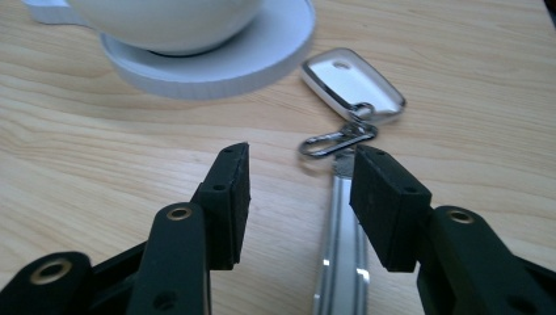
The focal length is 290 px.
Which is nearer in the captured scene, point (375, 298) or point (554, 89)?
point (375, 298)

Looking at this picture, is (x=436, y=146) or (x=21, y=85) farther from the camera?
(x=21, y=85)

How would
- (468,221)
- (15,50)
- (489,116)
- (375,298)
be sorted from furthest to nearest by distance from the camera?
(15,50), (489,116), (375,298), (468,221)

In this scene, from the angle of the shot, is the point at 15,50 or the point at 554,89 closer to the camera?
the point at 554,89

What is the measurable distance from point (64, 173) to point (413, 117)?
0.693 feet

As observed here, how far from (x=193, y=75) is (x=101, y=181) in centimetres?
8.4

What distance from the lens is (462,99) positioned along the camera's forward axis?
0.634 feet

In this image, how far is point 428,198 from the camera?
2.80 inches

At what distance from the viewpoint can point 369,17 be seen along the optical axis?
0.252m

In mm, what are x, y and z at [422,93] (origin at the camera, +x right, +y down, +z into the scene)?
(100, -44, 196)

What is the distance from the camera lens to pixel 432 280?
0.220 feet

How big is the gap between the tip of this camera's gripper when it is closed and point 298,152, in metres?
0.055

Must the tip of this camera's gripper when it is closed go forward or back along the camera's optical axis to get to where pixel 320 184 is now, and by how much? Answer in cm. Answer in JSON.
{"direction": "forward", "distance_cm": 4.2}

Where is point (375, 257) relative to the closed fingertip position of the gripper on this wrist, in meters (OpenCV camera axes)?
(0.034, 0.037, 0.011)

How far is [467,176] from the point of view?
15.8 cm

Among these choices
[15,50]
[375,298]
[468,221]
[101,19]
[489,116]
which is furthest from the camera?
[15,50]

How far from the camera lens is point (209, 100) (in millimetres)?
190

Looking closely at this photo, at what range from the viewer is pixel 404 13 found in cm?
25.6

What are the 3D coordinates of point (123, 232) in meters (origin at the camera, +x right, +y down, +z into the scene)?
(-0.075, 0.037, 0.139)

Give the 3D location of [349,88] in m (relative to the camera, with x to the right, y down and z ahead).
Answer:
(0.045, -0.043, 0.178)

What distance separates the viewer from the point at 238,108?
0.186 m

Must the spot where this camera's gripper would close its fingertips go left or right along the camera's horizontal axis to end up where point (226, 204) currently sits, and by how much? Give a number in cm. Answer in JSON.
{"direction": "left", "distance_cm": 2.2}

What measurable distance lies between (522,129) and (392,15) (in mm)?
144

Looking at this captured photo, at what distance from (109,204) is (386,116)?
162 millimetres

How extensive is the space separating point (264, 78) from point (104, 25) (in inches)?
3.77

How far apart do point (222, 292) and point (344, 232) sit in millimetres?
60

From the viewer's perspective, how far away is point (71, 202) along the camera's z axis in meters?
0.148
